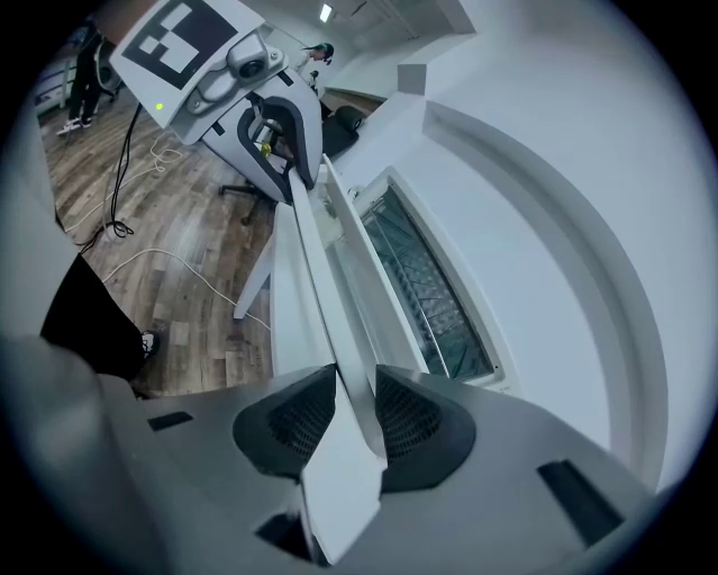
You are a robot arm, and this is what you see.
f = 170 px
| pixel column 501, row 219 distance to camera | 52.3cm |
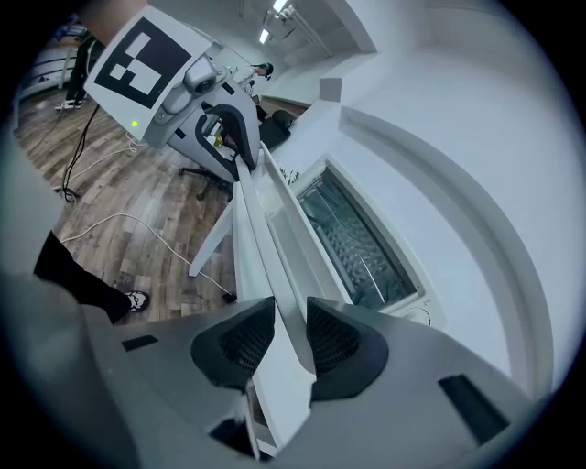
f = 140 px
| pixel column 206, row 172 distance to camera | 134.0cm |
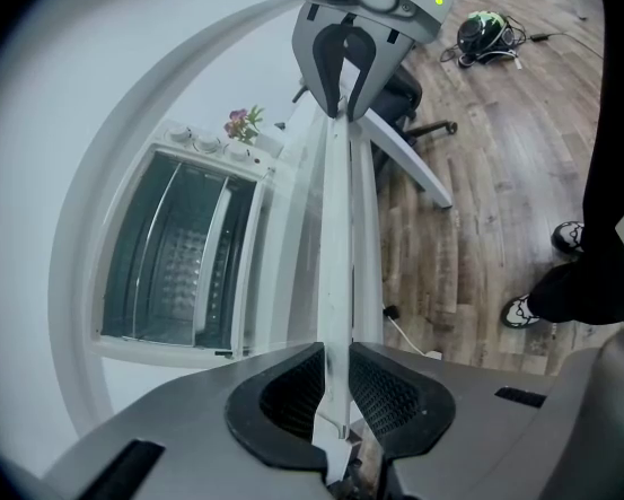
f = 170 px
| pixel column 403, row 265 distance to camera | 82.9cm |
